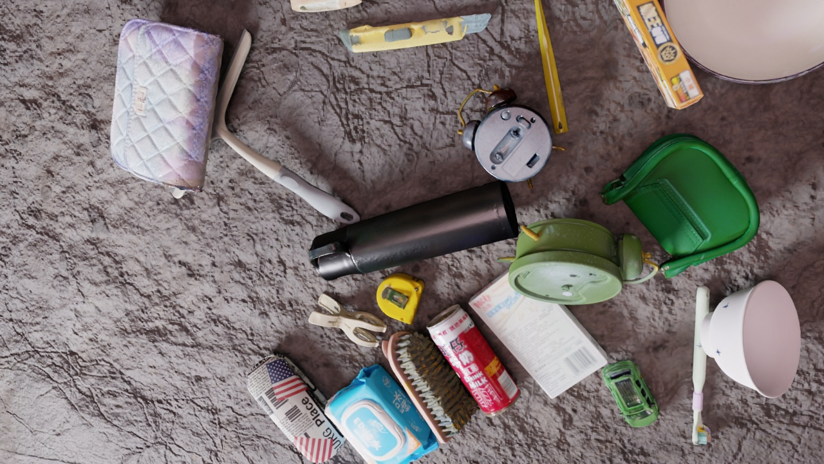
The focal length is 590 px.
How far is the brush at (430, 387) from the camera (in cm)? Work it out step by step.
Edges: (396, 332), (460, 429)
Real size across the line of sight: about 14.7 cm
Size in the image = sqrt((460 - 396)^2 + (429 - 332)^2) = 116 px
Depth = focal length * real size / size in the image = 590 * 14.7 / 116 = 74.8 cm
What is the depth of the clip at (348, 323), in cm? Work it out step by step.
Edges: (318, 299), (386, 330)
Real size across the line of sight: about 9.7 cm
Size in the image = sqrt((386 - 318)^2 + (330 - 299)^2) = 75 px
Depth = focal length * real size / size in the image = 590 * 9.7 / 75 = 76.3 cm
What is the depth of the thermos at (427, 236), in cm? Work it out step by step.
Edges: (309, 258), (514, 207)
Real size across the line of sight: about 24.7 cm
Size in the image = sqrt((514 - 309)^2 + (258 - 207)^2) = 211 px
Depth = focal length * real size / size in the image = 590 * 24.7 / 211 = 69.1 cm
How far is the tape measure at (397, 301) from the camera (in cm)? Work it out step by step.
Edges: (406, 274), (390, 317)
Real size across the line of sight: about 5.8 cm
Size in the image = sqrt((406 - 390)^2 + (317 - 274)^2) = 46 px
Depth = focal length * real size / size in the image = 590 * 5.8 / 46 = 74.4 cm
